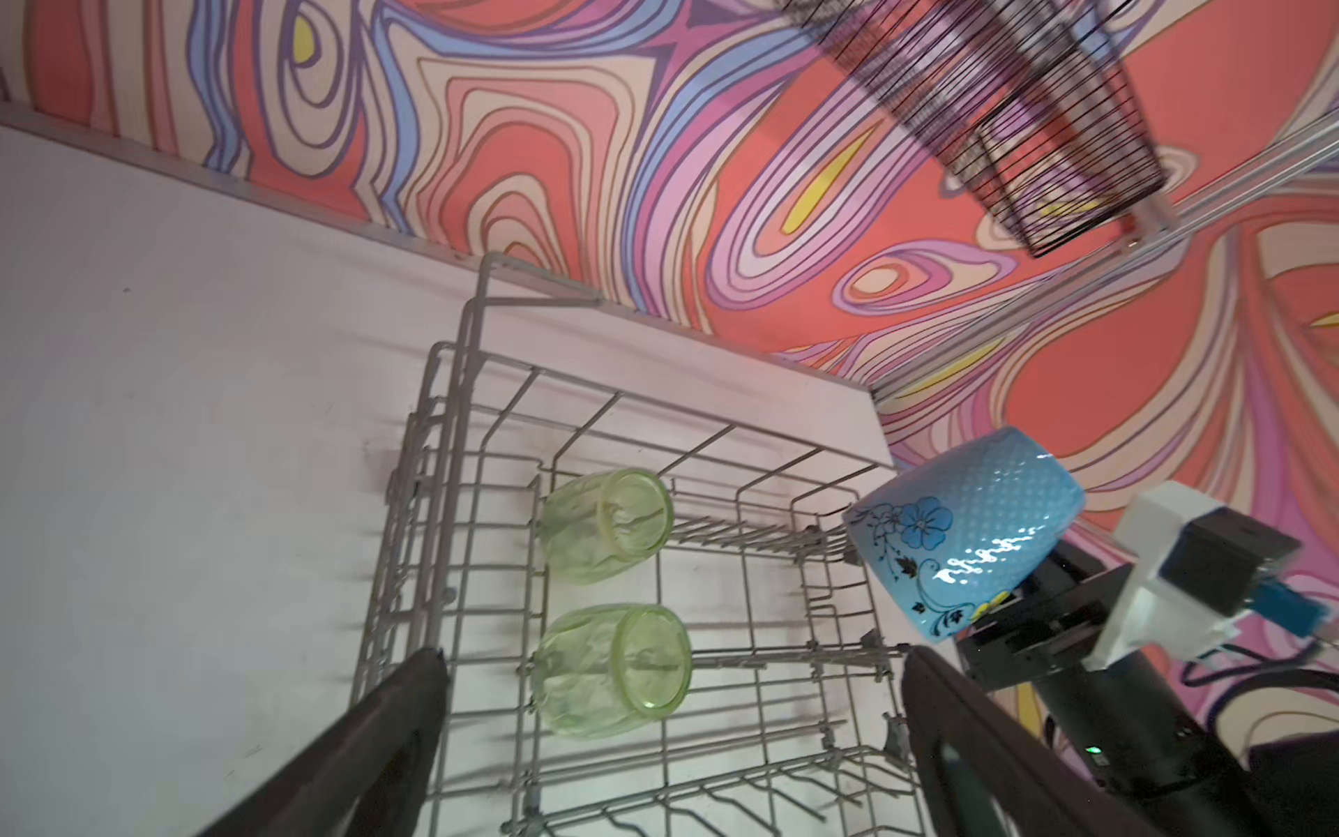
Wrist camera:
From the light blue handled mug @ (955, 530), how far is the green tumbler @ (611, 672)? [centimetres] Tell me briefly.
Going straight from the light blue handled mug @ (955, 530) to the green tumbler @ (611, 672) covers 20.7 centimeters.
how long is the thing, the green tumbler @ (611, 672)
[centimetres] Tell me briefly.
Along its longest axis, the green tumbler @ (611, 672) measures 11.3 centimeters.
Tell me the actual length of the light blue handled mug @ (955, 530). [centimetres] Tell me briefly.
Measured end to end, the light blue handled mug @ (955, 530) is approximately 10.7 centimeters.
